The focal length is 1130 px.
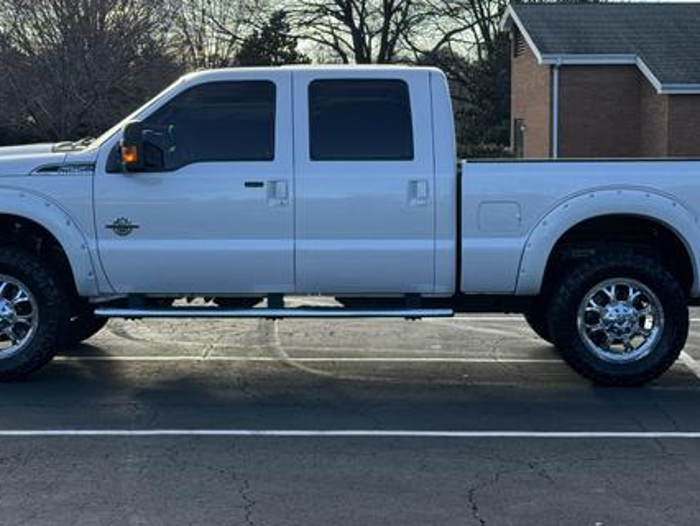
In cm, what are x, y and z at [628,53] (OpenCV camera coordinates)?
(743, -559, 3006)

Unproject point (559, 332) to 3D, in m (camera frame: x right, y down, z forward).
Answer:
(1.49, 0.50, 8.07)

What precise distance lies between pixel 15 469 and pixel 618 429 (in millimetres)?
3574

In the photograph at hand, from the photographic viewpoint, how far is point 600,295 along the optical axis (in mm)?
8194

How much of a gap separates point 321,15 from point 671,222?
44752 mm

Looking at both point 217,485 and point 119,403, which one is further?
point 119,403

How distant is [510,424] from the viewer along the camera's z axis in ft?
23.4

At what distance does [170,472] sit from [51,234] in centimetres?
271

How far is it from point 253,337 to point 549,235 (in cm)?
334

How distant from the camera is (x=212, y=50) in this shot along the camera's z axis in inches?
2134

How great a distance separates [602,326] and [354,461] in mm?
2689

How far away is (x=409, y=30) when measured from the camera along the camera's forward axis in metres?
51.7

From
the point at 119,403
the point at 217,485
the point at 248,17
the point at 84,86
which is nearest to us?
the point at 217,485

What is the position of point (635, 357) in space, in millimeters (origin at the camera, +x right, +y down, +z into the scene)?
(2040, 675, 8132)

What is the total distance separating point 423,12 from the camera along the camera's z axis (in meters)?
51.6

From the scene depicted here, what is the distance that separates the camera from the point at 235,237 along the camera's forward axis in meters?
8.01

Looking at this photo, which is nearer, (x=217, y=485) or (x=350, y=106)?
(x=217, y=485)

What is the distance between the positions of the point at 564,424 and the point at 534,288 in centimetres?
130

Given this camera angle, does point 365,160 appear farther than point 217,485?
Yes

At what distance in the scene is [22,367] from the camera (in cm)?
819

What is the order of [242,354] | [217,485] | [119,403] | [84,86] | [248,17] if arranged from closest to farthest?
[217,485], [119,403], [242,354], [84,86], [248,17]

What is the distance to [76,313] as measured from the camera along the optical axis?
27.9 feet

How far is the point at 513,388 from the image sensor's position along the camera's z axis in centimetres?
820
